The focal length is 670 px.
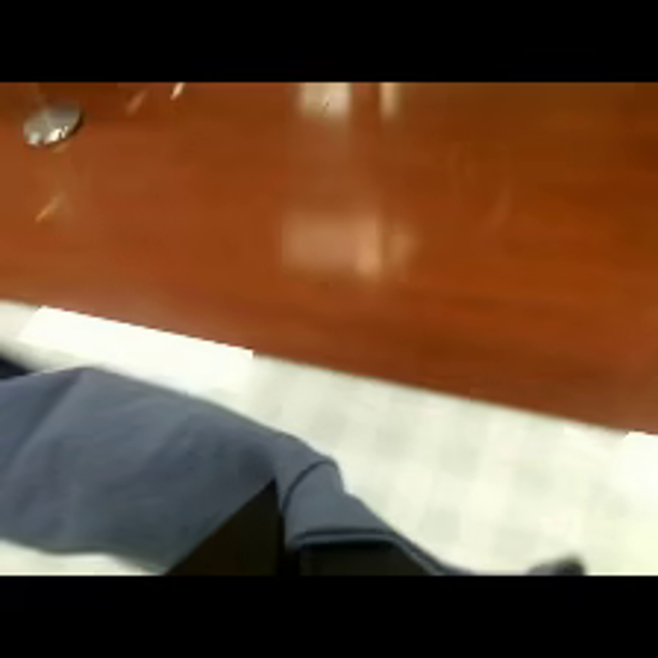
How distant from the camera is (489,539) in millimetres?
693

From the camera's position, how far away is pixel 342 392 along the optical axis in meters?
0.829

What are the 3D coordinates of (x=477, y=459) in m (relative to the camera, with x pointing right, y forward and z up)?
(0.213, 0.748, -0.105)

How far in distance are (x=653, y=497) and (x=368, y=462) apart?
0.293m

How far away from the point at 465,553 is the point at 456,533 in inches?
0.90

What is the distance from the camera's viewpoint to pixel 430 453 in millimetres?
760

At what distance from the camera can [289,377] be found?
85.5cm

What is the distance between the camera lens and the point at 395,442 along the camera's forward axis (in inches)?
30.56

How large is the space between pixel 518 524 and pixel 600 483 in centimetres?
10.1

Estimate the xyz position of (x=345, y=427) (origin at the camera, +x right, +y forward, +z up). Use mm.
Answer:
(71, 799, -73)

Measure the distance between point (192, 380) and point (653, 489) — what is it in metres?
0.543

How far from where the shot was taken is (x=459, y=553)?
0.688 m

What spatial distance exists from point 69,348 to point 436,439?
1.699 ft

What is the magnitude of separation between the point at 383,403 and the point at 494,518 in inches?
7.29

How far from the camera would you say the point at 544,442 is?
74.9cm

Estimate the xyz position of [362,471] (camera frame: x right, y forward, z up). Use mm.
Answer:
(87, 760, -120)

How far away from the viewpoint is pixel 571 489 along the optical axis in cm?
71.2

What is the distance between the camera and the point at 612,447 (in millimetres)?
734
